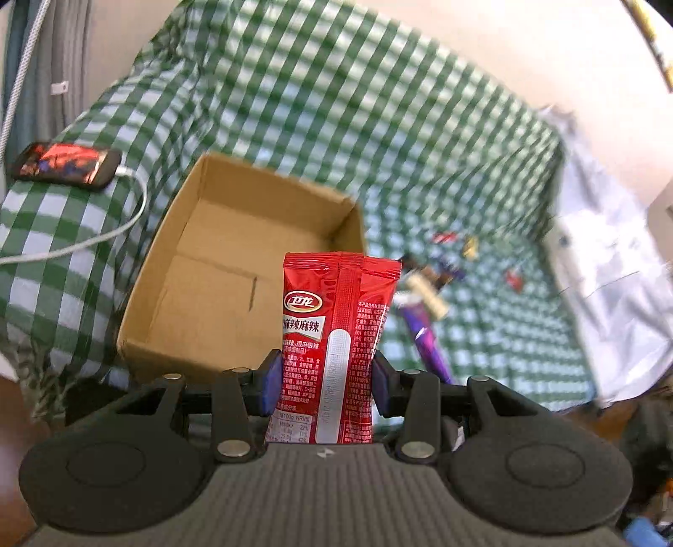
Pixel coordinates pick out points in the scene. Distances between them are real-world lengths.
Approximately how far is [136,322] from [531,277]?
109.0 cm

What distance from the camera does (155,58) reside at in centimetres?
52.9

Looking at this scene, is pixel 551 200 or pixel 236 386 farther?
pixel 551 200

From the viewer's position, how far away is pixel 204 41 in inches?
19.93

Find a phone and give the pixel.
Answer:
[63, 164]

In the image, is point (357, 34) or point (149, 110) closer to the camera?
point (149, 110)

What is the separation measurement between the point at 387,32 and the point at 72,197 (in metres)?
0.716

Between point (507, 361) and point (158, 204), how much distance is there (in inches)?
30.99

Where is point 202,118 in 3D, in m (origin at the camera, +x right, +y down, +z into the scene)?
(-0.270, -0.351, 0.572)

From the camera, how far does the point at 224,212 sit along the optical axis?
0.513m

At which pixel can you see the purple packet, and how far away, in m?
[428,349], 0.237 m

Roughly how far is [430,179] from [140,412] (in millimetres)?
862

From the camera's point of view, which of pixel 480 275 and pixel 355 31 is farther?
pixel 480 275

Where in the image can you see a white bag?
[609, 269]

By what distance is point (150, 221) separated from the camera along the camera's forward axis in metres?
0.455

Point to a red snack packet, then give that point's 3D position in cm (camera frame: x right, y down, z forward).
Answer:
[336,319], at (0.4, 1.7, 14.1)

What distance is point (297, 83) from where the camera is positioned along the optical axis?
0.613 m

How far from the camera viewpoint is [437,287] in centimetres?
65.8

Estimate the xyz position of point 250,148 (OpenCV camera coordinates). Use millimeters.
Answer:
(-182, -313, 678)

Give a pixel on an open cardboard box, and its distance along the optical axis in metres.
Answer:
(236, 235), 0.496 metres

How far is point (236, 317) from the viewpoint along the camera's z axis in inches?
16.41

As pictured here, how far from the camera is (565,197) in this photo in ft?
2.742
